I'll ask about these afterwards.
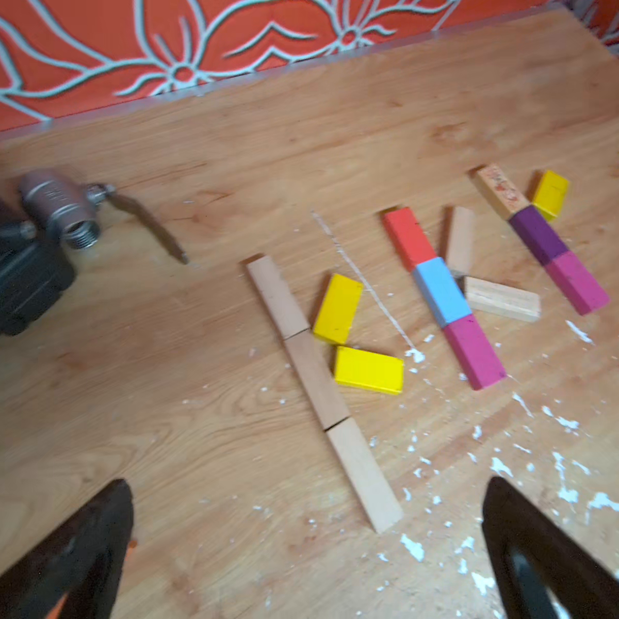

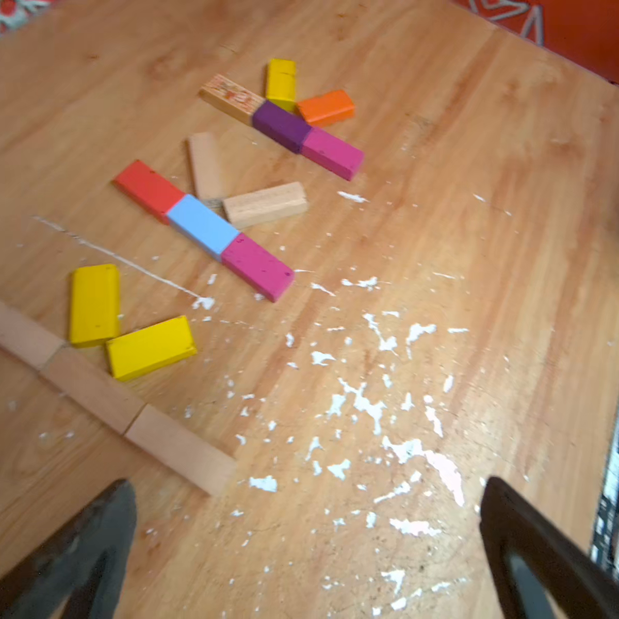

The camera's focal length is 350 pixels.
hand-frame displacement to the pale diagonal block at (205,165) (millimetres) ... 97 to the left / 45 up / 288 forward
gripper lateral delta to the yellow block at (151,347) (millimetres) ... 118 to the left
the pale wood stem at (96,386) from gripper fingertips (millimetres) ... 216
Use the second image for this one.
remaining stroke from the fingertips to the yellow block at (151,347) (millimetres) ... 156
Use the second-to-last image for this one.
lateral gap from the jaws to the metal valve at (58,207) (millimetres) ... 203 to the left
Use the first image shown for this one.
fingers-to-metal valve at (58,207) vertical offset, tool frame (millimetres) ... 23 up
